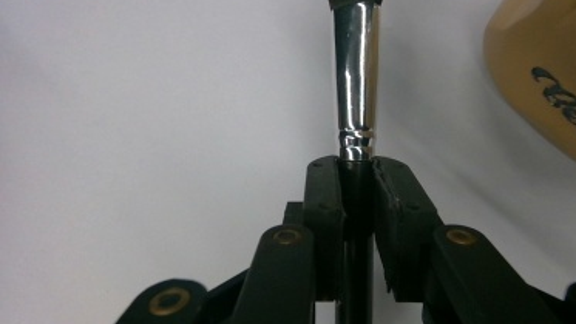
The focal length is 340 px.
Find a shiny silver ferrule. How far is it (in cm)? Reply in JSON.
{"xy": [355, 16], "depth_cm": 8.2}
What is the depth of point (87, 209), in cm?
15.1
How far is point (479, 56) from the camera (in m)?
0.13
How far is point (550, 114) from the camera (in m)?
0.10
